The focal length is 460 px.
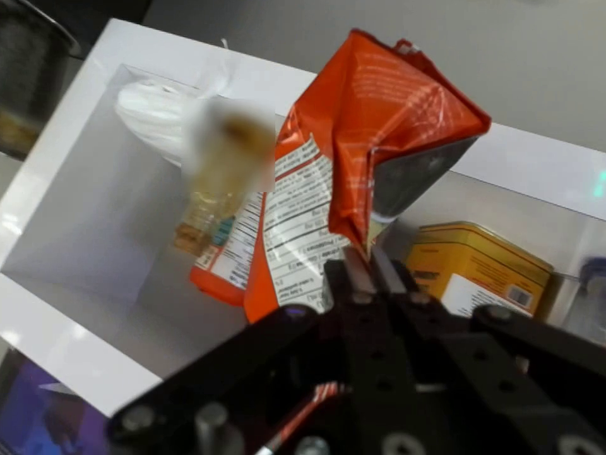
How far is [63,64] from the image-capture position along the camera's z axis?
1.437ft

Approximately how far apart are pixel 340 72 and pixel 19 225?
0.335 m

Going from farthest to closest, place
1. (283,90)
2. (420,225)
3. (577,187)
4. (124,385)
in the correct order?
(420,225) > (283,90) > (124,385) > (577,187)

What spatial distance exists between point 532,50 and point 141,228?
48.3 centimetres

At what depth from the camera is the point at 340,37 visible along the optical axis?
1.977 ft

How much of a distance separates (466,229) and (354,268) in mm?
249

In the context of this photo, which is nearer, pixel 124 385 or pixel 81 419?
pixel 124 385

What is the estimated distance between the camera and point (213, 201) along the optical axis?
1.206 feet

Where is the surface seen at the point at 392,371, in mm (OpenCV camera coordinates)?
(18, 29, 93)

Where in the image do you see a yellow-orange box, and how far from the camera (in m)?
(476,268), 0.369 m

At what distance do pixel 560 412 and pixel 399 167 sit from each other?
0.106 m

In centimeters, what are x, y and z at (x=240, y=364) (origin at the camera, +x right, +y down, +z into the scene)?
(-1.4, 3.0, 9.9)

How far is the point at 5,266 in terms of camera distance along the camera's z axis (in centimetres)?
37.8

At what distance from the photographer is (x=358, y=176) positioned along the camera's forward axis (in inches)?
6.29

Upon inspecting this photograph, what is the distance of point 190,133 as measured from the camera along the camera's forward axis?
0.387 metres

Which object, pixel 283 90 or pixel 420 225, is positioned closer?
pixel 283 90

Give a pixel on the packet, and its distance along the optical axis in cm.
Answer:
(297, 234), 18.1 cm

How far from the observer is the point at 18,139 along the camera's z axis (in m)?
0.412

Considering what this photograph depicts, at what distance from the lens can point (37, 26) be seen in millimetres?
404
